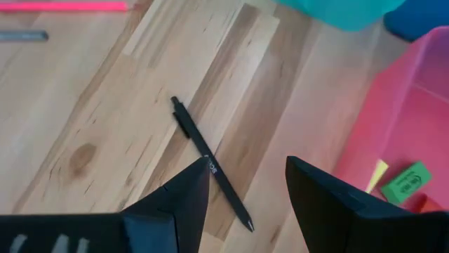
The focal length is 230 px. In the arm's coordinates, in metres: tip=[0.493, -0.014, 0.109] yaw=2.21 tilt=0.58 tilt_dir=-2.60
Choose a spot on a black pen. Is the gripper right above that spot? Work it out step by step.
Black pen: at (226, 187)
Spot straight below the gripper: (232, 171)
Error right in the image ~ -0.006 m
Error up in the image ~ -0.015 m
Image right, in the arm's axes = (cos(yaw), sin(yaw)) = (cos(2.21), sin(2.21)) = (-0.597, 0.803)
Image up, in the arm's axes = (-sin(yaw), cos(yaw)) = (-0.803, -0.597)
Move = error right * image right + error up * image up = -0.006 * (-0.597, 0.803) + (-0.015) * (-0.803, -0.597) = (0.016, 0.004) m
Target = tip + move = (0.493, -0.014) + (0.016, 0.004) = (0.509, -0.010) m
Distance to move = sqrt(0.016**2 + 0.004**2) = 0.016 m
Lined up (within 0.02 m)? 0.016 < 0.02, so yes
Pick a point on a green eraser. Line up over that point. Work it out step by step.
Green eraser: at (405, 183)
Spot straight below the gripper: (232, 171)
Error right in the image ~ 0.166 m
Error up in the image ~ -0.011 m
Image right, in the arm's axes = (cos(yaw), sin(yaw)) = (cos(2.21), sin(2.21)) = (-0.597, 0.803)
Image up, in the arm's axes = (-sin(yaw), cos(yaw)) = (-0.803, -0.597)
Move = error right * image right + error up * image up = 0.166 * (-0.597, 0.803) + (-0.011) * (-0.803, -0.597) = (-0.090, 0.140) m
Target = tip + move = (0.493, -0.014) + (-0.090, 0.140) = (0.403, 0.126) m
Distance to move = sqrt((-0.090)**2 + 0.140**2) = 0.166 m
Lined up already (within 0.02 m)? 0.166 >= 0.02, so no
